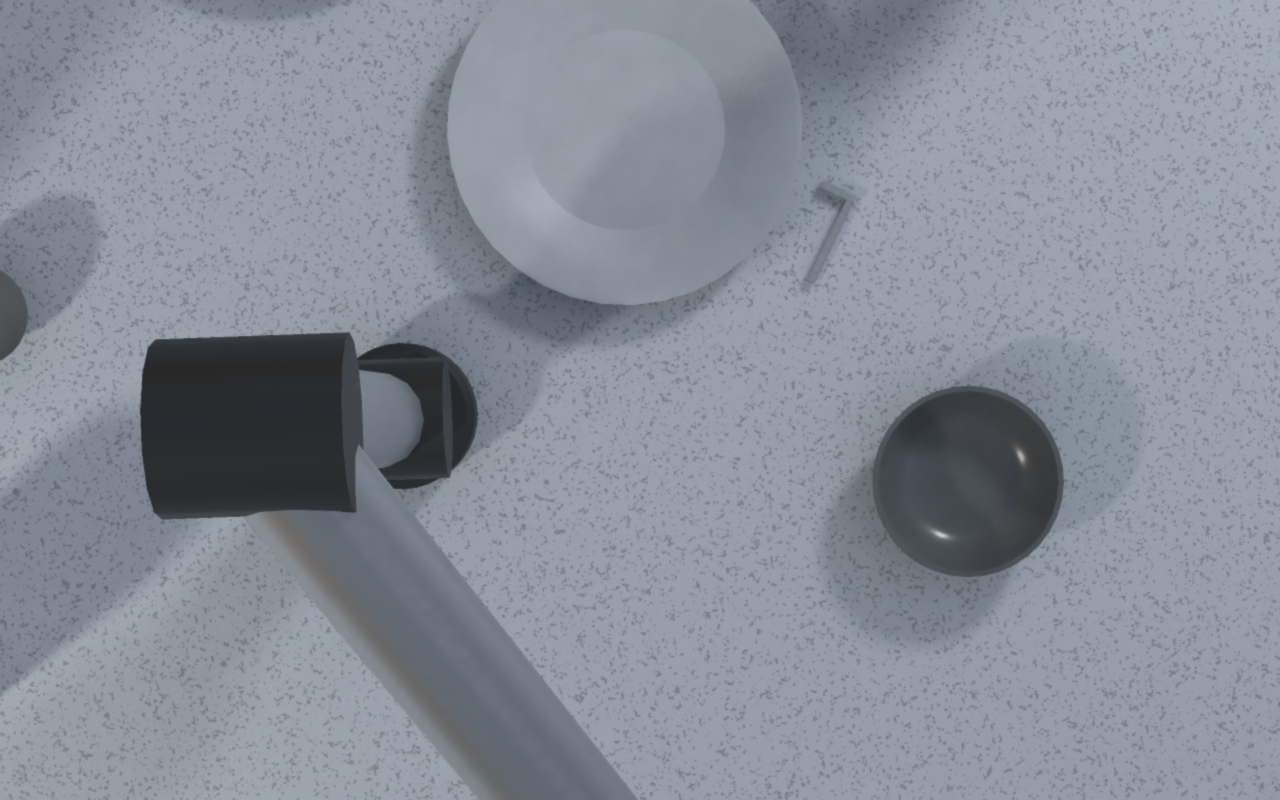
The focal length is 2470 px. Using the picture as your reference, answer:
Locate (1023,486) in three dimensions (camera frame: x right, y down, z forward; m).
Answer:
(0.214, 0.048, 1.383)

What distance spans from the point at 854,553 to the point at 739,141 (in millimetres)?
240

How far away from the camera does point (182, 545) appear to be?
4.562ft

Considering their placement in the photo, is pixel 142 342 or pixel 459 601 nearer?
pixel 459 601

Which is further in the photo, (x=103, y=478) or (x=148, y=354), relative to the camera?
(x=103, y=478)

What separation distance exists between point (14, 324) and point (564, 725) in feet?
1.830

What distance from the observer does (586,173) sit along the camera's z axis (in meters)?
1.384

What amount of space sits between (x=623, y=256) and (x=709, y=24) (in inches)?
5.41

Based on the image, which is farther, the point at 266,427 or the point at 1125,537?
the point at 1125,537

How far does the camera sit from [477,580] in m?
1.391

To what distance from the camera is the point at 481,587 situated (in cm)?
139.1

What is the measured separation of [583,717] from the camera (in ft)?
4.566

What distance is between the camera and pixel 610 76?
4.539 ft

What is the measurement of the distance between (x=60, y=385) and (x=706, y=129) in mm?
390

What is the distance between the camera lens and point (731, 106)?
4.533 feet

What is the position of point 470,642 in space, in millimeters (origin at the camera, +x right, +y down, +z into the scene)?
(-60, 86, 880)

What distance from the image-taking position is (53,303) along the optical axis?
138.9cm
